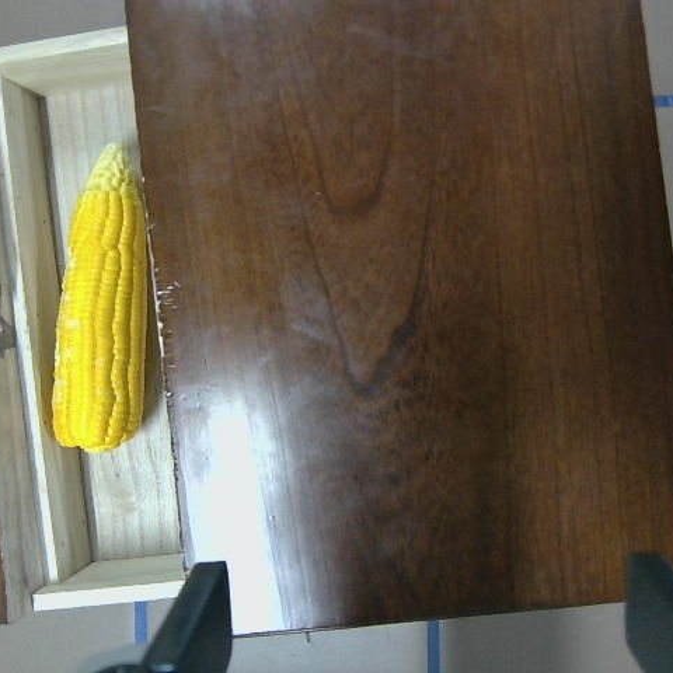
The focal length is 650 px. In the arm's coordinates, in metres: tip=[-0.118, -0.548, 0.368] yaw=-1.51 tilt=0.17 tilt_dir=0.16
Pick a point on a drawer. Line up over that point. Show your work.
Drawer: pixel (80, 526)
Where the gripper would land: (407, 473)
Offset right in the image ≈ -0.206 m
Offset up in the image ≈ -0.044 m
Image right, in the arm's axes = (cos(yaw), sin(yaw)) = (cos(-1.51), sin(-1.51)) = (0.061, -0.998)
Image up, in the arm's axes = (-sin(yaw), cos(yaw)) = (0.998, 0.061)
Move = offset right × image right + offset up × image up = -0.206 × (0.061, -0.998) + (-0.044) × (0.998, 0.061) = (-0.056, 0.203) m
Target = tip + move = (-0.118, -0.548) + (-0.056, 0.203) = (-0.174, -0.345) m
Distance to move = √((-0.056)² + 0.203²) = 0.211 m
Lined up before the move (within 0.02 m)? 0.211 ≥ 0.02, so no
